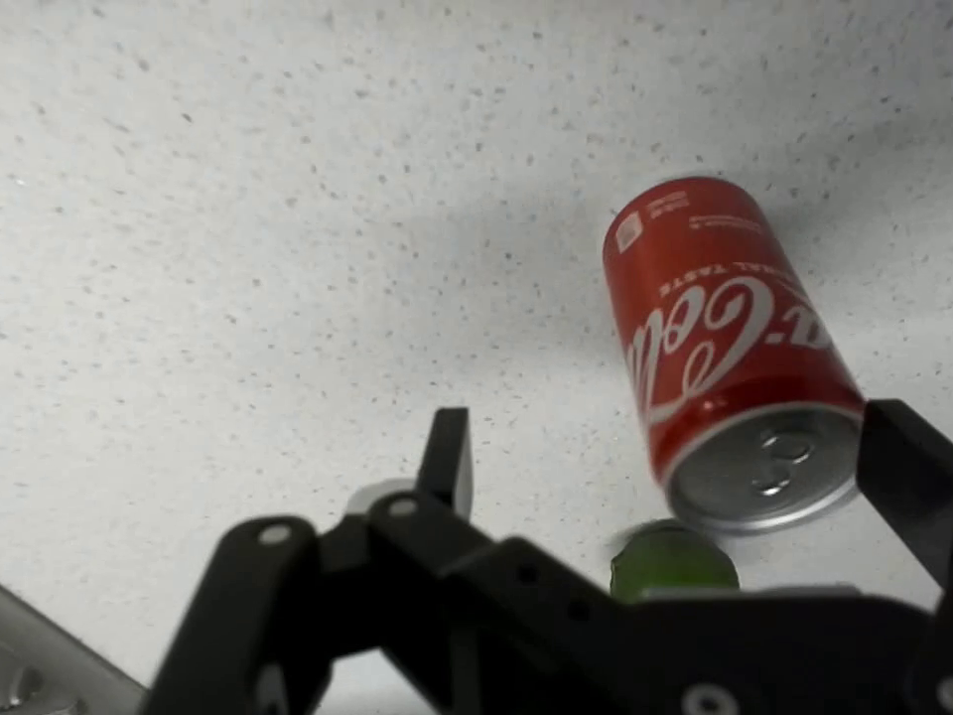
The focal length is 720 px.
the red can @ (721, 308) width, estimated: 51 mm.
